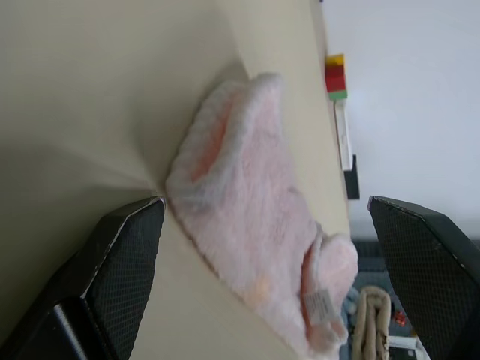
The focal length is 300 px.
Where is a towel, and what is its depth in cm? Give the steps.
Location: (373, 311)
Edge pixels: (356, 322), (389, 323)
Apparent size = sqrt((389 - 356)**2 + (323 - 322)**2) = 33 px
True size ~ 5.3 cm
Depth = focal length * true size / apparent size = 300 * 5.3 / 33 = 48.2 cm
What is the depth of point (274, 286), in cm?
16.3
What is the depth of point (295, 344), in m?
0.217
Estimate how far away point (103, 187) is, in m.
0.082
